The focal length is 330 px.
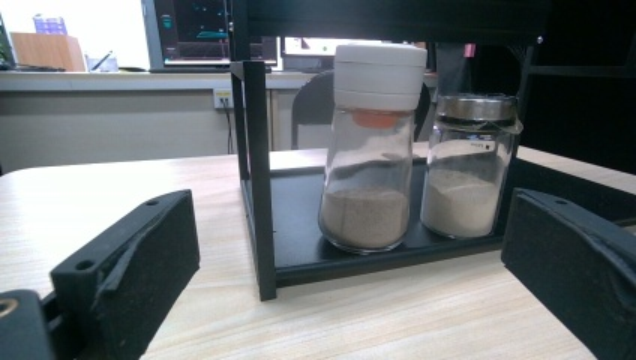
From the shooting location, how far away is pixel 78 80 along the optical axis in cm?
137.0

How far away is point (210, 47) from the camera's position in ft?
5.891

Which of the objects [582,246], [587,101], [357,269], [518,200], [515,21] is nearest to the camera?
[582,246]

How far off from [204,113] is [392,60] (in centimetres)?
149.8

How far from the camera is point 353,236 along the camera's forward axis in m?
0.255

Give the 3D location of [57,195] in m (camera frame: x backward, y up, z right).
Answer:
(-0.389, -0.018, -0.312)

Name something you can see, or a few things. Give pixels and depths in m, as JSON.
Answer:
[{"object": "white cap", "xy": [378, 78], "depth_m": 0.208}, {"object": "metal cap", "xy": [477, 108], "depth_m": 0.246}]

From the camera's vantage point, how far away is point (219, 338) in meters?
0.191

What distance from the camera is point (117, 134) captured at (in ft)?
4.851

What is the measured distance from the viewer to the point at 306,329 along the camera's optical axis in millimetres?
199

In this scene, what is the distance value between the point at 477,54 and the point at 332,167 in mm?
1506

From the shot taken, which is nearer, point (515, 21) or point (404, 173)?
point (404, 173)

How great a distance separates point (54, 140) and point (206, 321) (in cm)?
164.5

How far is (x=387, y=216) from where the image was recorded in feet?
0.823

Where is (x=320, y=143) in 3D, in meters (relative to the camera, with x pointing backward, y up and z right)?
(-1.772, 0.204, 0.020)

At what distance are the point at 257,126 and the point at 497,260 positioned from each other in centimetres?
22.5

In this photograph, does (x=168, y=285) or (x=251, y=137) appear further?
(x=251, y=137)

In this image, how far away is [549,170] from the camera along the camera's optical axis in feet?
1.529
